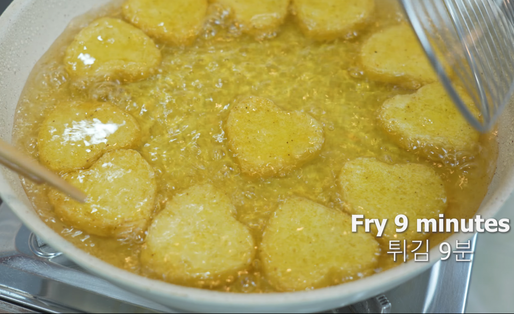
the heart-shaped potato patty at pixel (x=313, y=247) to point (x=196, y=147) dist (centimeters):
9.8
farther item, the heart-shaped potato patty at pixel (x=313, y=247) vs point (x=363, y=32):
point (x=363, y=32)
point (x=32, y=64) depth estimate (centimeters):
42.7
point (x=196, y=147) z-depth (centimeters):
39.9
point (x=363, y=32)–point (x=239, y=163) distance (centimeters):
13.9
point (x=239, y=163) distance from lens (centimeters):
39.0
